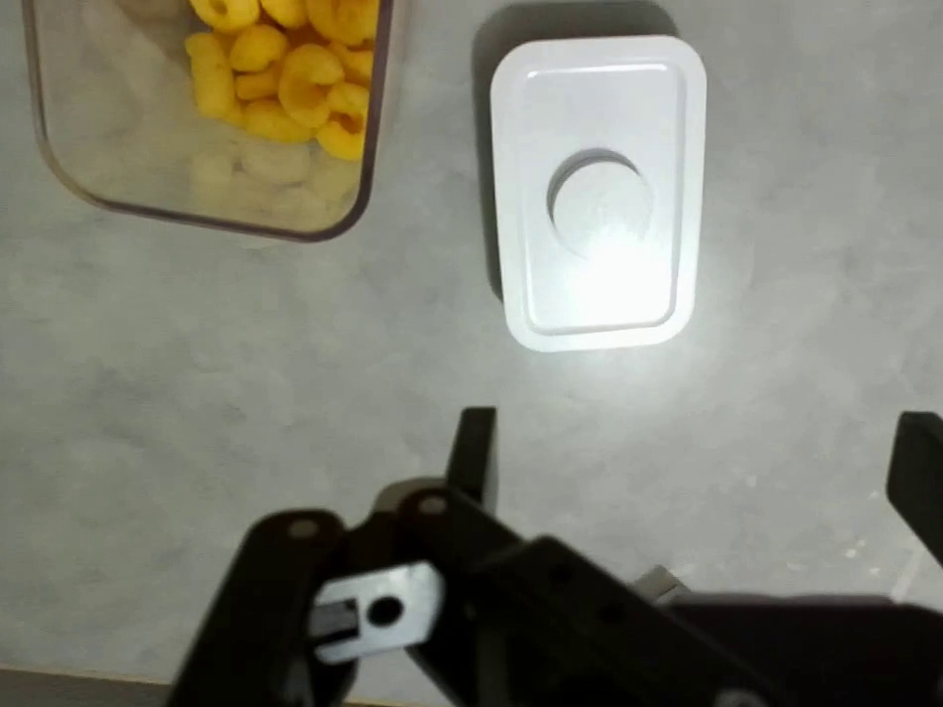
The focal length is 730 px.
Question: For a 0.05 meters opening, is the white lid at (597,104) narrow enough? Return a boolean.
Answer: False

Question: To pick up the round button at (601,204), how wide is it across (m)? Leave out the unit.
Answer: 0.055

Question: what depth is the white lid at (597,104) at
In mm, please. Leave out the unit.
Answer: 380

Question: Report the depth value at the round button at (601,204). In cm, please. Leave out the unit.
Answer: 40.3

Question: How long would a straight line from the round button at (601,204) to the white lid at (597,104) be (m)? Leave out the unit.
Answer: 0.052

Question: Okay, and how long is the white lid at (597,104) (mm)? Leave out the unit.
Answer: 170

